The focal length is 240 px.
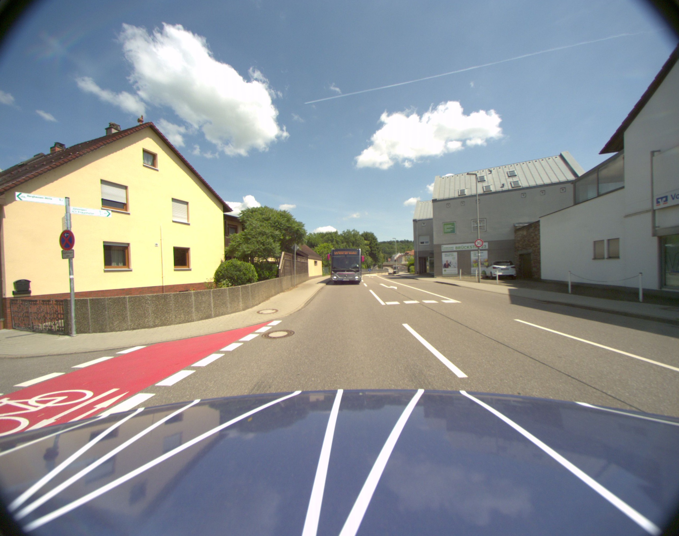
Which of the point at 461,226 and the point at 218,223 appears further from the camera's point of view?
the point at 461,226

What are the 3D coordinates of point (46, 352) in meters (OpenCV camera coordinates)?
(-7.13, 1.98, 5.78)

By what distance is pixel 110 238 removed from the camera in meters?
10.6

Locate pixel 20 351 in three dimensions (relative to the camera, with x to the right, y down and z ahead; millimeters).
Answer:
(-8083, 2045, 6009)

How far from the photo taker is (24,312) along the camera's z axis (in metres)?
7.97

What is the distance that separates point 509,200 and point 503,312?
2005 centimetres

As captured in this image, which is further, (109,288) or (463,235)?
(463,235)

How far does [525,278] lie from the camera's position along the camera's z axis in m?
21.4

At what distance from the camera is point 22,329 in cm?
817

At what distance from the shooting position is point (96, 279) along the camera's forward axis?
10.1 metres

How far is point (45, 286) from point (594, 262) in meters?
23.9

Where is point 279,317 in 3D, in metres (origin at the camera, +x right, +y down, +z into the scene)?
(-2.11, 1.64, 8.27)

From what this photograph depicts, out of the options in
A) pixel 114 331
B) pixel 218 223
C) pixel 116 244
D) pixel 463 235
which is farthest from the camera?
pixel 463 235

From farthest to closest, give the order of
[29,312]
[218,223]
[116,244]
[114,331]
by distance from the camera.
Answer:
[218,223]
[116,244]
[29,312]
[114,331]

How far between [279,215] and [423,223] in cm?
2755

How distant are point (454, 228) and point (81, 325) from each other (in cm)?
2738

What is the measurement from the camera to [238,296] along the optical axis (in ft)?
28.1

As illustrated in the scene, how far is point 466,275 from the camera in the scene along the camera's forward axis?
24804mm

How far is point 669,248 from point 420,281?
15.3 m

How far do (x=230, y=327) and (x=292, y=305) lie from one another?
2.97 m

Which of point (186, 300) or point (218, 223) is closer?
point (186, 300)

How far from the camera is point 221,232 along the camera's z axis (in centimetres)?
1618

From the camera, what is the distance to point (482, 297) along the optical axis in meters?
11.4
